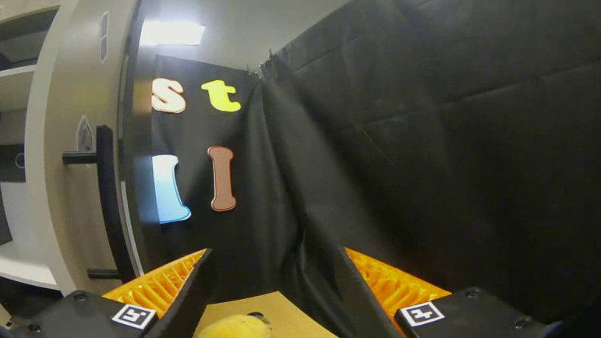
Not the pixel distance, the real one: how far is the spot at pixel column 200, row 128 from the spot at pixel column 131, row 214? Reply in plain English.
Answer: Around 79.8 centimetres, point to point.
I want to know how far the spot at pixel column 200, row 128 is from the camera. Reply in plain English.
Answer: Around 100.9 centimetres.
Which of the spot at pixel column 397, row 237 or the spot at pixel column 131, row 214 is the shorter distance from the camera? Reply in plain English.
Answer: It's the spot at pixel column 131, row 214.
From where this photo was taken, how far away is the spot at pixel column 426, row 75? Reply in plain English.
Answer: That's 65.1 centimetres.
Does the spot at pixel column 424, row 0 appear closer to the camera than the spot at pixel column 285, row 281 in this picture? (yes/no)
Answer: Yes.
